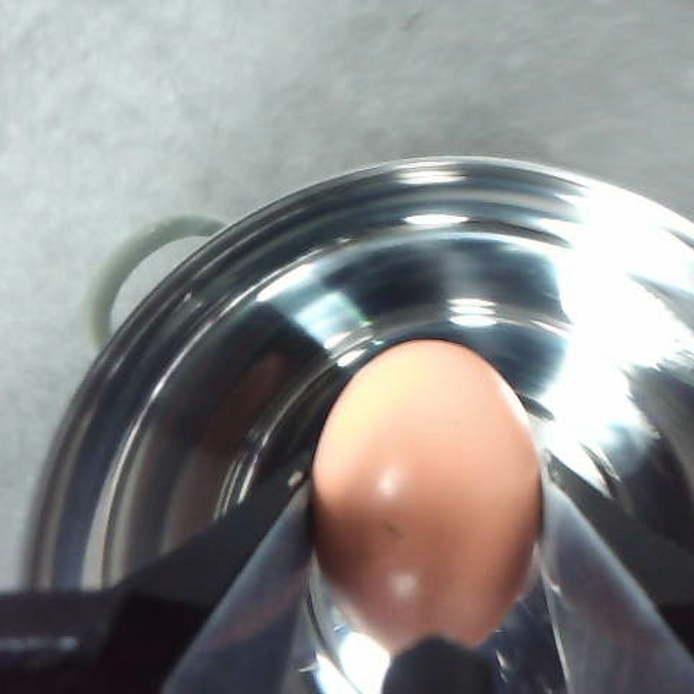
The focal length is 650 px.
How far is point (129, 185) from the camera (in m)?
0.413
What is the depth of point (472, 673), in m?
0.083
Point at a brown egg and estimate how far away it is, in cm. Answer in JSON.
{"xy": [425, 477], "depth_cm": 10.6}
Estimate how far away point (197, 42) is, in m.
0.443
